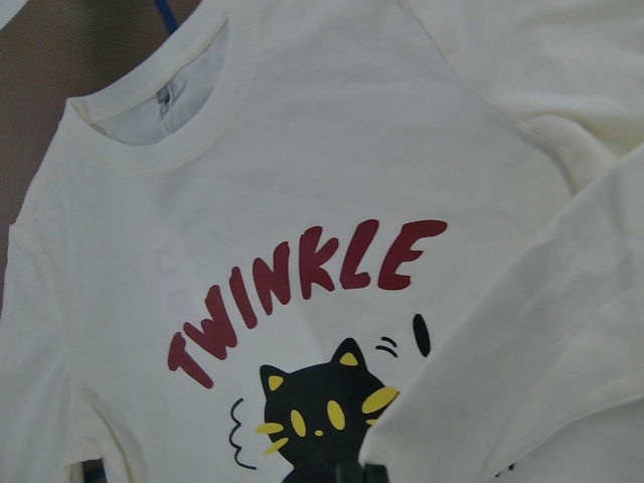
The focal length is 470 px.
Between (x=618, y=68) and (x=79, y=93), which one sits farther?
(x=79, y=93)

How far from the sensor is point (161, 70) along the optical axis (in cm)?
36.9

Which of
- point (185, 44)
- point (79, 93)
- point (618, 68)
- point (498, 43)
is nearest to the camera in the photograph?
point (618, 68)

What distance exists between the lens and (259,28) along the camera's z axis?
0.338 m

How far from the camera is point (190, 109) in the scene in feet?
1.183

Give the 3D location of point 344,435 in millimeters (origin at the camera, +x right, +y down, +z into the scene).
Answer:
(14, 133, 316)

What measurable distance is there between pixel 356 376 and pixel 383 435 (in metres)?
0.146

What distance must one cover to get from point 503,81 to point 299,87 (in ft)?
0.442

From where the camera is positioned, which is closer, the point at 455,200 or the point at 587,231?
the point at 587,231

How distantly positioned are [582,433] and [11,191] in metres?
0.496

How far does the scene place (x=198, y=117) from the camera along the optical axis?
35.8cm

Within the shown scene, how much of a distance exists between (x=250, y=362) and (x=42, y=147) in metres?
0.274

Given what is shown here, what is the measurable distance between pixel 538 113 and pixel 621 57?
50 millimetres

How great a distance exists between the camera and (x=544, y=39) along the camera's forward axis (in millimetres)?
271

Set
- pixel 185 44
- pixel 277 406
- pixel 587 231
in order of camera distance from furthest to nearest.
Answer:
pixel 185 44, pixel 277 406, pixel 587 231

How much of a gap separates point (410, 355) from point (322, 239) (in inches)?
3.79

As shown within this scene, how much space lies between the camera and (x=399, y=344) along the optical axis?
30.2 centimetres

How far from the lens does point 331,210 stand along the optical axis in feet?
1.053

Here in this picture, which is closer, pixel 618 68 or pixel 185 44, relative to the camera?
pixel 618 68

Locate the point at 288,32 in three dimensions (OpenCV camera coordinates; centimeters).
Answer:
(-2.5, -14.7, 33.0)

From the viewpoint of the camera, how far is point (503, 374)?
0.196m

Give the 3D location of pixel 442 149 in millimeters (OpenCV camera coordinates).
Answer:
(75, -57, 294)

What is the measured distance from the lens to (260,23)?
13.30 inches
